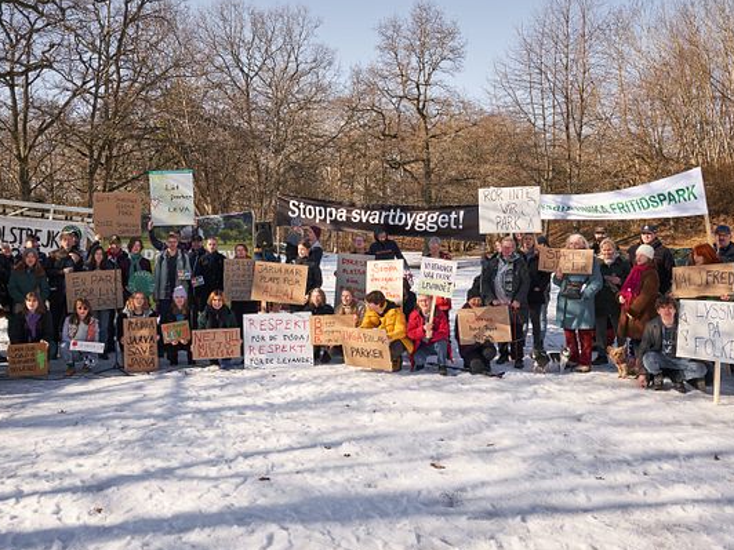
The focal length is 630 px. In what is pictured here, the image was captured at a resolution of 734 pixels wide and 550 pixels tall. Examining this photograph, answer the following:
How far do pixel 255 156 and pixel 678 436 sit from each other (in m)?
31.8

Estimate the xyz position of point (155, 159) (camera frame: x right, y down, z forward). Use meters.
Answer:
(-9.45, -5.17, 27.20)

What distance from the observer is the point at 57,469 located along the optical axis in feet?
16.2

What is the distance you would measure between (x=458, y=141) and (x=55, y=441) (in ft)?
109

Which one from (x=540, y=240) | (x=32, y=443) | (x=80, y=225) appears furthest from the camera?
(x=80, y=225)

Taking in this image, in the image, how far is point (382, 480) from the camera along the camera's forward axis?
491 centimetres

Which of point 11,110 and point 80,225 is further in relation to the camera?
point 11,110

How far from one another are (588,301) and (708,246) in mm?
1647

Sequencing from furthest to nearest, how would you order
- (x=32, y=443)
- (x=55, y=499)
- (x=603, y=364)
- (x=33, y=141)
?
(x=33, y=141) → (x=603, y=364) → (x=32, y=443) → (x=55, y=499)

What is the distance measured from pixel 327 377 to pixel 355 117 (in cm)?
3124

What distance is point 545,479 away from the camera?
5.03 metres

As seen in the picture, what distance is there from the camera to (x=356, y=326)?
8911mm

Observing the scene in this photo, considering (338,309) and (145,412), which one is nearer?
(145,412)

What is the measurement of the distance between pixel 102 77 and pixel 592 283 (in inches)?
863

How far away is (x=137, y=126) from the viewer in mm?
23843

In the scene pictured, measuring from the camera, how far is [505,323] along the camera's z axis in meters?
8.71

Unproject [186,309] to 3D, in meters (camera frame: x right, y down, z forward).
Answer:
(-2.71, 0.52, 9.22)

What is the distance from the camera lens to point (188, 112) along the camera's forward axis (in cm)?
2885

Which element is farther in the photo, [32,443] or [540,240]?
[540,240]

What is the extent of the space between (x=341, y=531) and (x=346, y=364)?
16.1 ft

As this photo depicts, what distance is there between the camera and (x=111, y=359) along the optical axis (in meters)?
9.36

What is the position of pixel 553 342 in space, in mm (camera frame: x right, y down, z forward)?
(3067, 1115, 10630)

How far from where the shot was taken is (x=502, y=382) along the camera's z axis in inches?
319
